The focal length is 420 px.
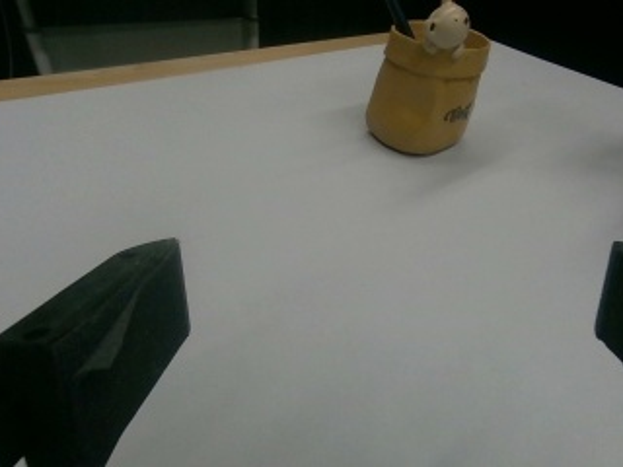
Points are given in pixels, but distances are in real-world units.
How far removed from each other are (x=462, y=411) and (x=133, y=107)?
31.6 cm

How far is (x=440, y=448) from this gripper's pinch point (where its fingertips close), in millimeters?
84

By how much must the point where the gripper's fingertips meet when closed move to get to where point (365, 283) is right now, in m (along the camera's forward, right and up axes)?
(0.099, 0.007, -0.017)

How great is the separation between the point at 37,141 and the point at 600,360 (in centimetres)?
35.2

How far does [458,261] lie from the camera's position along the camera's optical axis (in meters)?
0.228

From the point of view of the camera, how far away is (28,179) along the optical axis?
10.21 inches

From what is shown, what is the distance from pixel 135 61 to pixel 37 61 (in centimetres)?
30.6

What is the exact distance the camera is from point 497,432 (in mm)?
154

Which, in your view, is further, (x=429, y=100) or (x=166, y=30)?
(x=166, y=30)

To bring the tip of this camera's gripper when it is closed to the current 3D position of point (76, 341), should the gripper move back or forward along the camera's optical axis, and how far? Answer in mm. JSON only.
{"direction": "back", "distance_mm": 53}

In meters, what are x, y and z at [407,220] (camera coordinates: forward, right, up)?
(0.253, 0.059, 0.008)

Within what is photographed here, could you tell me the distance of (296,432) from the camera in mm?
152

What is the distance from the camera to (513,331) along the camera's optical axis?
19.2 centimetres

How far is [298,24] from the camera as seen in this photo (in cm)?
180.5

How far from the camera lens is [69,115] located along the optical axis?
32.4 centimetres

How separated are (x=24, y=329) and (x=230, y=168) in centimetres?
23.4

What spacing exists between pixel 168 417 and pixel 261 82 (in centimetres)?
32.5

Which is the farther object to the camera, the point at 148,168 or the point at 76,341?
the point at 148,168

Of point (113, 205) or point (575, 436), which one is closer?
point (575, 436)

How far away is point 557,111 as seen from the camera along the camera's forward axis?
40.8 cm

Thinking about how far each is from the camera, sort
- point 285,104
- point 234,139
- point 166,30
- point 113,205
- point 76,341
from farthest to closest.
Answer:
point 166,30, point 285,104, point 234,139, point 113,205, point 76,341

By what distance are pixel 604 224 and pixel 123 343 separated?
11.78 inches

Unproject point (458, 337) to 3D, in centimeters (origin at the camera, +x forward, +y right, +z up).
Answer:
(18.8, 6.7, -4.8)

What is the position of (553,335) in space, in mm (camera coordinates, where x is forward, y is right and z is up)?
(192, 116, -49)

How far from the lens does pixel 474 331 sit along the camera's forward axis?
19.1 cm

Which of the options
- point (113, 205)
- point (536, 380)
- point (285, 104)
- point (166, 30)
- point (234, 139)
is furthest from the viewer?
point (166, 30)

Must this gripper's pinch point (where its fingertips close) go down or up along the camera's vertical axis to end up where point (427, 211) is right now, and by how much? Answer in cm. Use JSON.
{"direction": "up", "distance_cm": 2.2}
